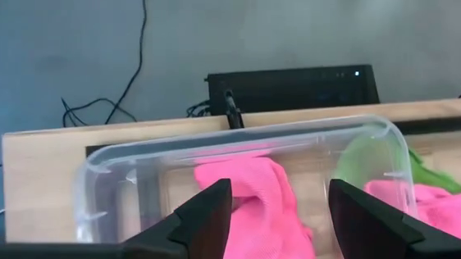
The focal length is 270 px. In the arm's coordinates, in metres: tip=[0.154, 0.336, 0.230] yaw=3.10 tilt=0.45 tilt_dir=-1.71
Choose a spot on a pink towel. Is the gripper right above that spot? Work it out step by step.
Pink towel: at (257, 205)
Spot straight below the gripper: (261, 180)
Error right in the image ≈ -0.004 m
Error up in the image ≈ -0.027 m
Image right, in the arm's axes = (cos(yaw), sin(yaw)) = (cos(3.10), sin(3.10)) = (-0.999, 0.042)
Image up, in the arm's axes = (-sin(yaw), cos(yaw)) = (-0.042, -0.999)
Move = error right × image right + error up × image up = -0.004 × (-0.999, 0.042) + (-0.027) × (-0.042, -0.999) = (0.005, 0.027) m
Goal = tip + move = (0.154, 0.336) + (0.005, 0.027) = (0.159, 0.363) m
Distance to move = √(0.005² + 0.027²) = 0.027 m
Lined up (within 0.02 m)? 0.027 ≥ 0.02, so no
